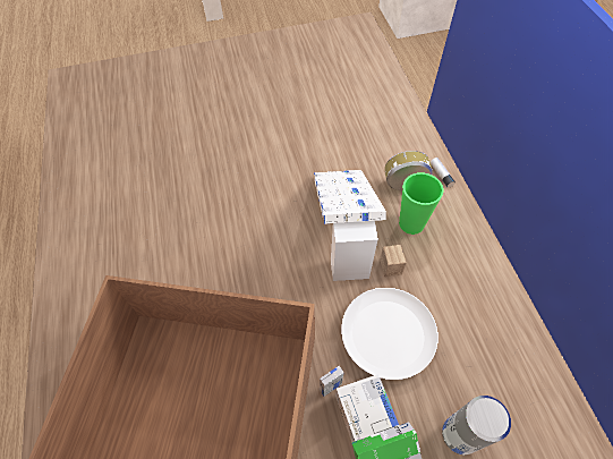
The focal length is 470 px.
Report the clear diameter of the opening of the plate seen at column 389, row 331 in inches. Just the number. 5.9
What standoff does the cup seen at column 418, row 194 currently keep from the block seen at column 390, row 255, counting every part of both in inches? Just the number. 2.0
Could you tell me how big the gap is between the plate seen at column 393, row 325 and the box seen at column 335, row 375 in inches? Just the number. 1.3
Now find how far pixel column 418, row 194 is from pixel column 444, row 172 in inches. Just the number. 4.5
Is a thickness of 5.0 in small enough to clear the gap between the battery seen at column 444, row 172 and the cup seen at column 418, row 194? No
